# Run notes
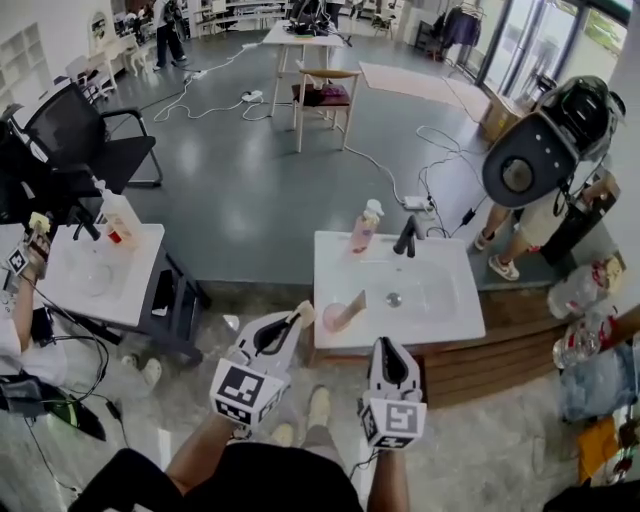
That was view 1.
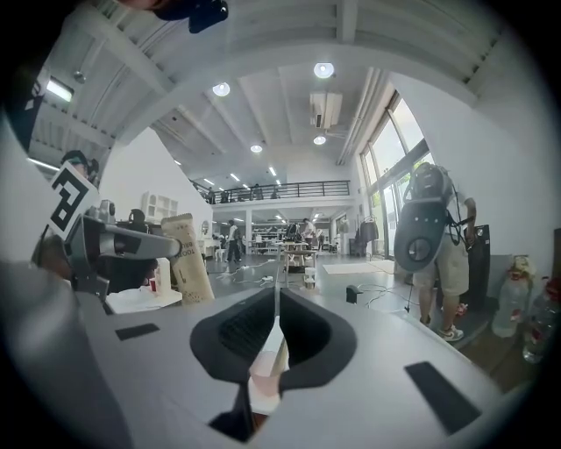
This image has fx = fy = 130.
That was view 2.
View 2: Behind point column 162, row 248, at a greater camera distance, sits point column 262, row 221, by 6.5 meters.
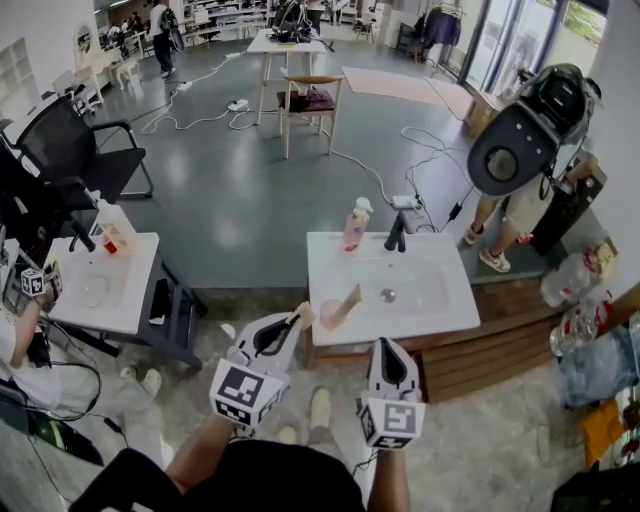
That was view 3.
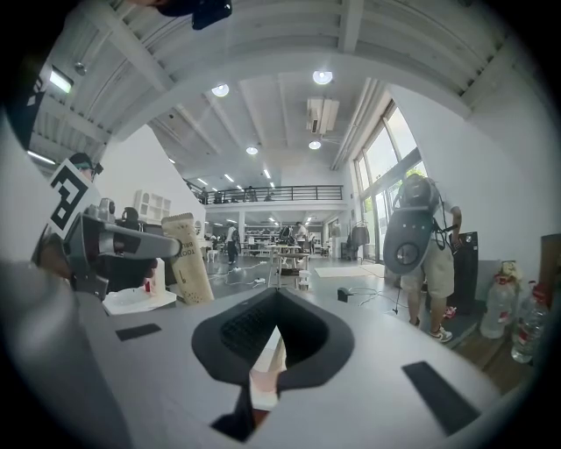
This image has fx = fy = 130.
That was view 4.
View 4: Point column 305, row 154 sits 5.8 meters from the camera.
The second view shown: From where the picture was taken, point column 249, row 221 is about 6.0 meters away.
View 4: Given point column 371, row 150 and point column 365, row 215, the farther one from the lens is point column 365, row 215.
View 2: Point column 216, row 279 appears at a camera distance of 2.4 meters.
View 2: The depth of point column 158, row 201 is 2.6 meters.
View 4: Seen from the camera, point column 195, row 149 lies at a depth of 5.5 meters.
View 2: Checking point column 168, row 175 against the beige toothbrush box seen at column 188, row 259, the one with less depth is the beige toothbrush box seen at column 188, row 259.
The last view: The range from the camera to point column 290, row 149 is 5.9 meters.
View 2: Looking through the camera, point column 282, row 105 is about 3.9 meters away.
